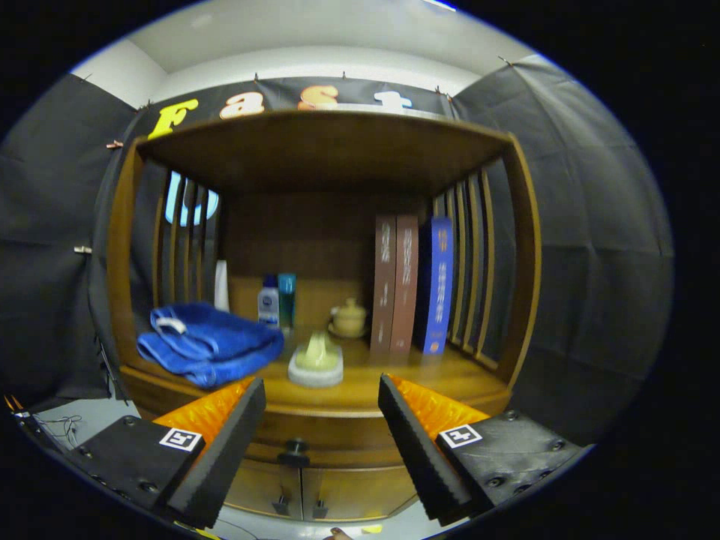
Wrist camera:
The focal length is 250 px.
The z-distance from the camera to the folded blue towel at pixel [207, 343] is 0.255 m.
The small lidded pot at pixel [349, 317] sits 0.476 m from the camera.
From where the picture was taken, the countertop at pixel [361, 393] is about 0.263 m away.
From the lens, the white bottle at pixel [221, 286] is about 0.469 m away.
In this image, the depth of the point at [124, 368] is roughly 0.193 m.
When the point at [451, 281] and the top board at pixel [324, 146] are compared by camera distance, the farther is the point at [451, 281].
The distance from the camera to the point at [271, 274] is 0.521 m.
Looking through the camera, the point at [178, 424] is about 0.062 m away.
